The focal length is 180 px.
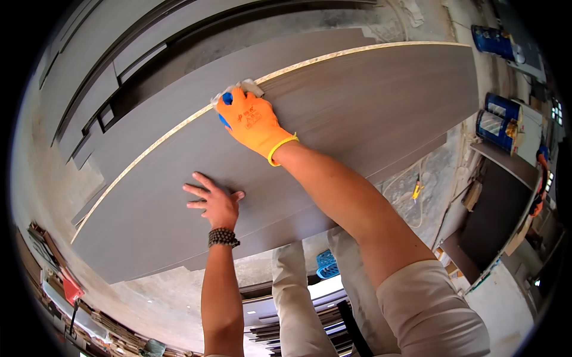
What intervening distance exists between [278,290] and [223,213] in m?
0.317

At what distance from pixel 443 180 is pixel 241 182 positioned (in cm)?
154.5

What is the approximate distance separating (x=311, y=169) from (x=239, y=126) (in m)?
0.172

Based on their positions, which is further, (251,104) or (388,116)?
(388,116)

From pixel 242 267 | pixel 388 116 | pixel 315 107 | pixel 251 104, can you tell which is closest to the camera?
pixel 251 104

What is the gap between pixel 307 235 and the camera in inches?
28.83

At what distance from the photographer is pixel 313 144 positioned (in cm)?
48.1

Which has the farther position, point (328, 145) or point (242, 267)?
point (242, 267)

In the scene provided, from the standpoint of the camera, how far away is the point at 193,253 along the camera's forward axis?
56.8 centimetres

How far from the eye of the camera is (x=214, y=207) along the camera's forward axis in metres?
0.425

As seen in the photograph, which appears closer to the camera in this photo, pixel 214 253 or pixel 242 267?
pixel 214 253

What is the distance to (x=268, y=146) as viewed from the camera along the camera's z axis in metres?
0.362

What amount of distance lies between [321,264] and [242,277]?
0.544 metres

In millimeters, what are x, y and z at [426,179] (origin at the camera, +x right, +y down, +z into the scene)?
(979, -29, 1070)

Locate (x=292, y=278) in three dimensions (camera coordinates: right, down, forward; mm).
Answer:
(2, 306, 533)

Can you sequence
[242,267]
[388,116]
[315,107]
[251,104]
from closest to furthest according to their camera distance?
[251,104] → [315,107] → [388,116] → [242,267]

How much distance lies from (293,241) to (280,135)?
1.607 feet

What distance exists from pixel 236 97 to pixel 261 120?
73mm

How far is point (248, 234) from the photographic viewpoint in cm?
58.3

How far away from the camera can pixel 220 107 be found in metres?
0.335

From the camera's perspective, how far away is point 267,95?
1.297 feet

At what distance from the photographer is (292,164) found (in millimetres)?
322

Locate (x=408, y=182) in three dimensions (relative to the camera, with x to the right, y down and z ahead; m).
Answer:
(0.764, -0.004, 1.027)
